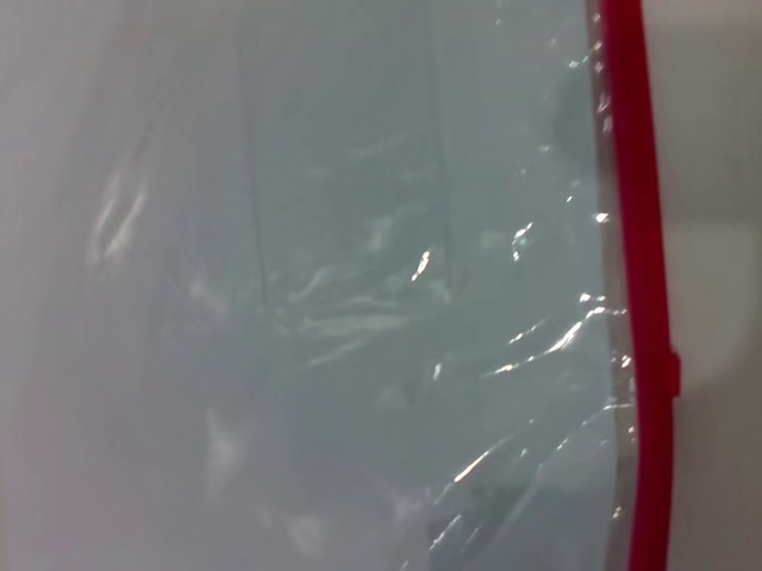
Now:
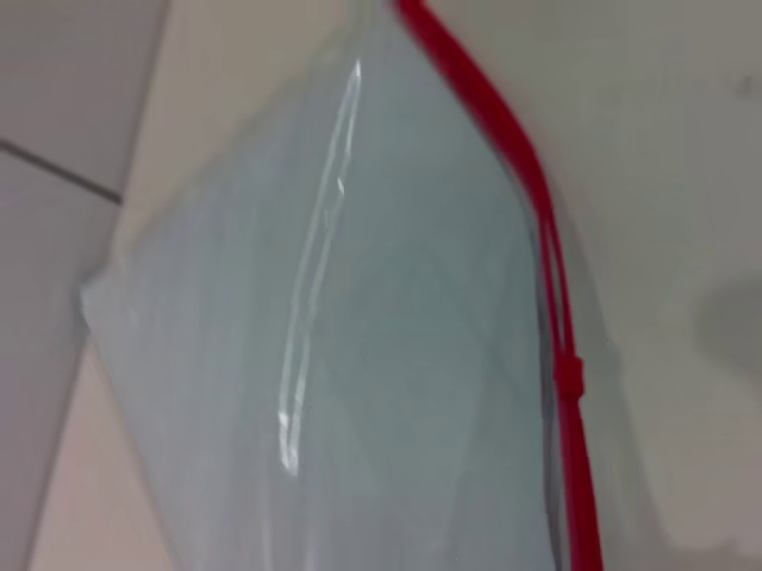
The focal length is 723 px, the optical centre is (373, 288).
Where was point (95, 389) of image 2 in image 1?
out of view
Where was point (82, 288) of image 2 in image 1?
out of view
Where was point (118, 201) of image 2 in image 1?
out of view
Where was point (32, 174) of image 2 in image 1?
out of view
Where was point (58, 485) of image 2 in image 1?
out of view
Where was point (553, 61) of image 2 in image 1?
out of view
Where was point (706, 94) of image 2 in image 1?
out of view
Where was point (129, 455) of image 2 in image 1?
out of view
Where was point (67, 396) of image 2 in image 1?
out of view
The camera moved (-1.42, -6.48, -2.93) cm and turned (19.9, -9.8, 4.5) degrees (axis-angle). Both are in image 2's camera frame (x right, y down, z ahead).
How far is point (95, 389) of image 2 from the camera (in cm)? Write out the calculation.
In image 1: out of view, so can't triangulate
Depth by eye ≈ 36.6 cm
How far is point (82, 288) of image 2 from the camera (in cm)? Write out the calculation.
In image 1: out of view, so can't triangulate
Depth by eye ≈ 37.0 cm
